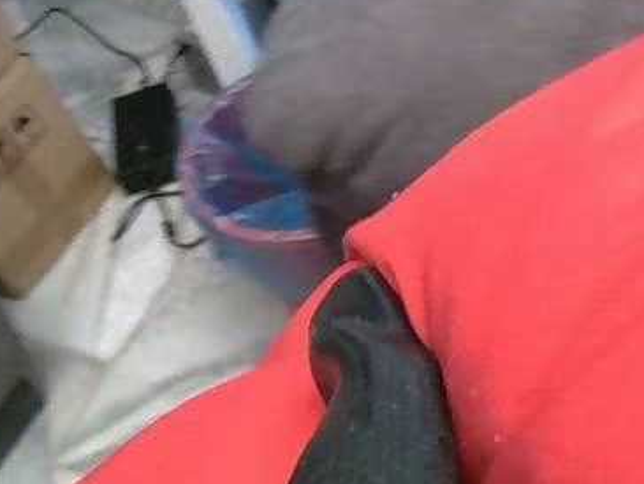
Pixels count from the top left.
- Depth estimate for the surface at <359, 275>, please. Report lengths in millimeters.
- approx. 94 mm
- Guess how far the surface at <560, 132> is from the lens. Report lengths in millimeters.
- approx. 83 mm
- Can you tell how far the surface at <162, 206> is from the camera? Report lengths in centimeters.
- approx. 104.2 cm
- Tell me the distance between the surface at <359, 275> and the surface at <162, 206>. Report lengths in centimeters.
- approx. 97.6 cm
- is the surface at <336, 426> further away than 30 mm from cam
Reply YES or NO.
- YES
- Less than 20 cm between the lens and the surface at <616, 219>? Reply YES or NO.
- YES
